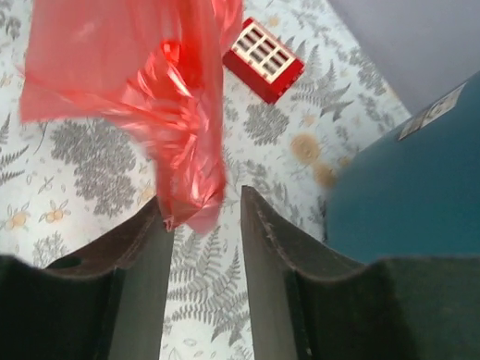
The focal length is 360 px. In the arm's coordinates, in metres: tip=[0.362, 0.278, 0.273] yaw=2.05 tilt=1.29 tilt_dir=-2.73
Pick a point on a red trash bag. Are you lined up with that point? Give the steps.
Red trash bag: pixel (138, 18)
Going straight down, the gripper lands at: (207, 195)
Offset right in the picture ≈ -0.033 m
Offset up in the picture ≈ 0.035 m
Picture right, in the arm's axes = (cos(yaw), sin(yaw)) = (cos(2.05), sin(2.05)) = (-0.461, 0.887)
Picture up, in the arm's axes = (-sin(yaw), cos(yaw)) = (-0.887, -0.461)
Move = offset right * picture right + offset up * picture up = -0.033 * (-0.461, 0.887) + 0.035 * (-0.887, -0.461) = (-0.016, -0.045) m
Target = tip + move = (0.362, 0.278) + (-0.016, -0.045) = (0.346, 0.233) m
Length of the move = sqrt((-0.016)^2 + (-0.045)^2) = 0.048 m
Lined up (within 0.02 m)? 0.048 >= 0.02, so no
